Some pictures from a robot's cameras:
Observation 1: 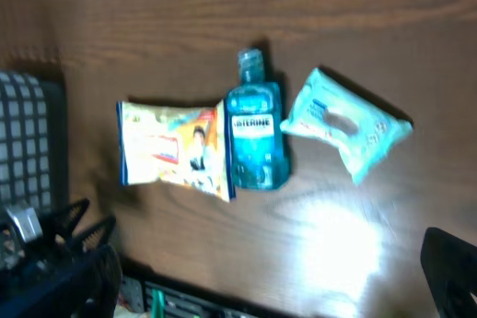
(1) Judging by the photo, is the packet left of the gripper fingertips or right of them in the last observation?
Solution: right
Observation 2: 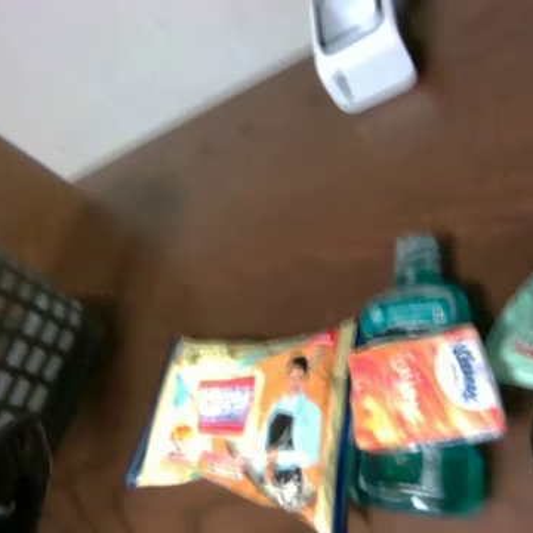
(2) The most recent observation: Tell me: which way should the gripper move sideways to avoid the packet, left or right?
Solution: left
